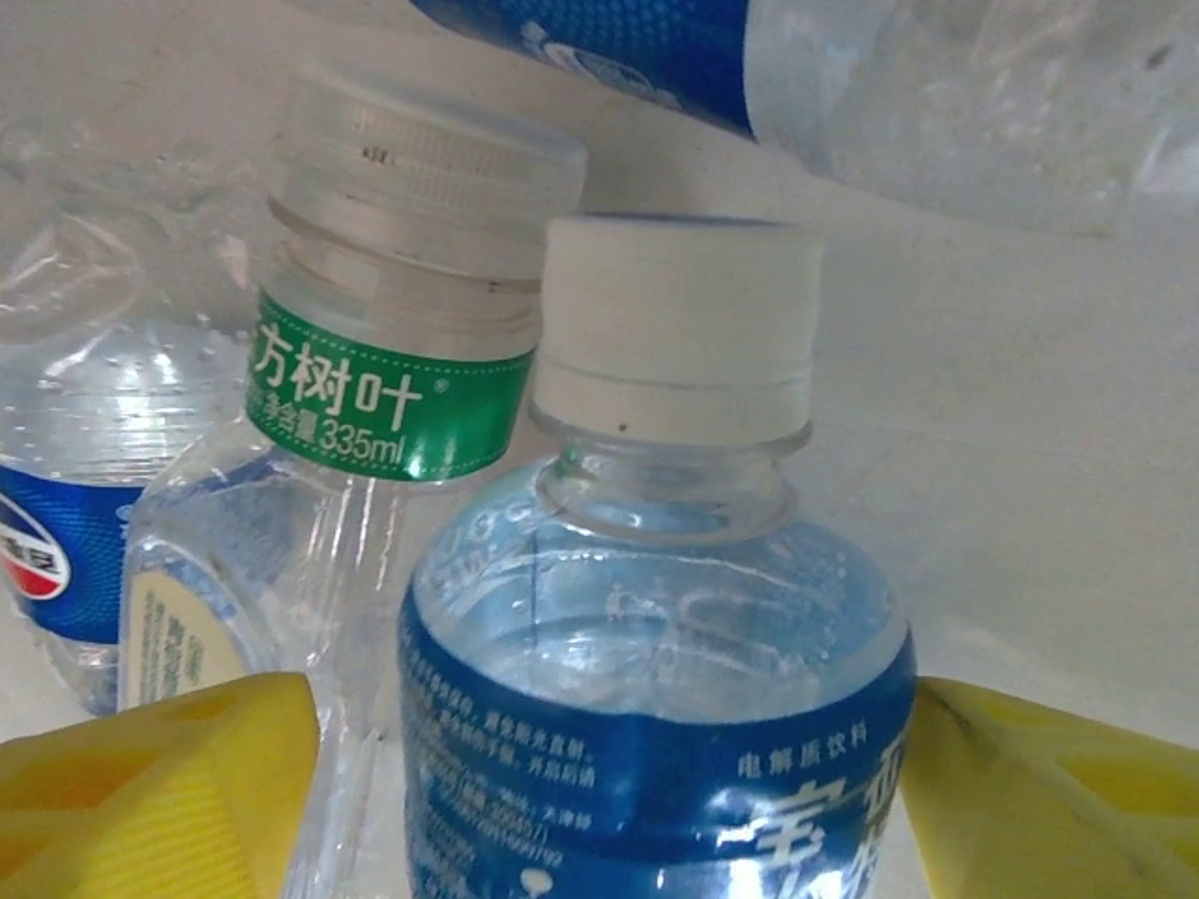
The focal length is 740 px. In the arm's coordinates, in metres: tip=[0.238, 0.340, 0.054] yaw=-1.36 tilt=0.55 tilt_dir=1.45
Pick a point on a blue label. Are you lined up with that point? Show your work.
Blue label: at (60, 525)
Going straight down, the gripper lands at: (606, 712)
Offset right in the picture ≈ -0.100 m
Offset up in the picture ≈ 0.010 m
Picture right, in the arm's axes = (cos(yaw), sin(yaw)) = (cos(-1.36), sin(-1.36)) = (0.209, -0.978)
Picture up, in the arm's axes = (-sin(yaw), cos(yaw)) = (0.978, 0.209)
Move = offset right · picture right + offset up · picture up = -0.100 · (0.209, -0.978) + 0.010 · (0.978, 0.209) = (-0.011, 0.100) m
Target = tip + move = (0.238, 0.340) + (-0.011, 0.100) = (0.227, 0.440) m
Length of the move = √((-0.011)² + 0.100²) = 0.101 m
Lined up (within 0.02 m)? 0.101 ≥ 0.02, so no
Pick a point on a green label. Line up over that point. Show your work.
Green label: at (351, 407)
Going straight down, the gripper lands at: (606, 712)
Offset right in the picture ≈ -0.033 m
Offset up in the picture ≈ 0.038 m
Picture right, in the arm's axes = (cos(yaw), sin(yaw)) = (cos(-1.36), sin(-1.36)) = (0.209, -0.978)
Picture up, in the arm's axes = (-sin(yaw), cos(yaw)) = (0.978, 0.209)
Move = offset right · picture right + offset up · picture up = -0.033 · (0.209, -0.978) + 0.038 · (0.978, 0.209) = (0.030, 0.040) m
Target = tip + move = (0.238, 0.340) + (0.030, 0.040) = (0.268, 0.380) m
Length of the move = √(0.030² + 0.040²) = 0.050 m
Lined up before moving (within 0.02 m)? 0.050 ≥ 0.02, so no
